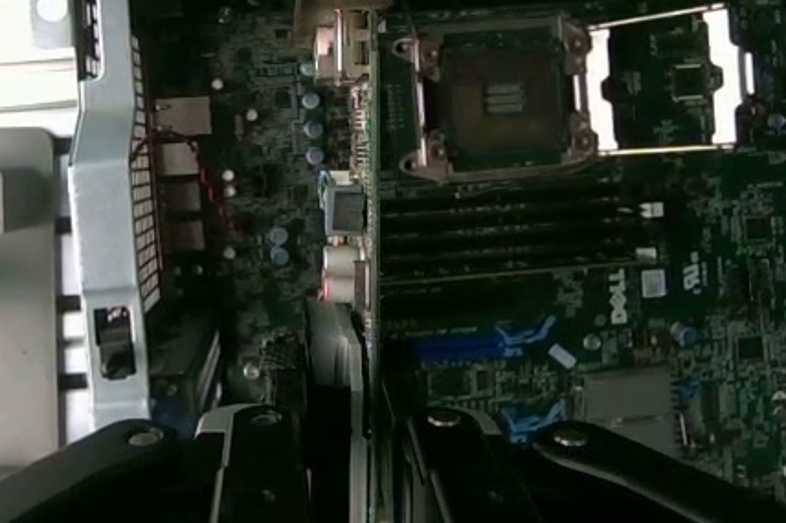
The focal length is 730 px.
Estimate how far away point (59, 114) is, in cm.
36.1
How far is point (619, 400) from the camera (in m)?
0.345
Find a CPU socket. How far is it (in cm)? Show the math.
Pixel: (500, 112)
Edge pixels: (414, 105), (584, 93)
Span in pixels = sqrt((584 - 414)**2 + (105 - 93)**2) = 170 px
Real span ~ 8.1 cm
Depth = focal length * real span / span in pixels = 730 * 8.1 / 170 = 34.8 cm
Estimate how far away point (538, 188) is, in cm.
34.6
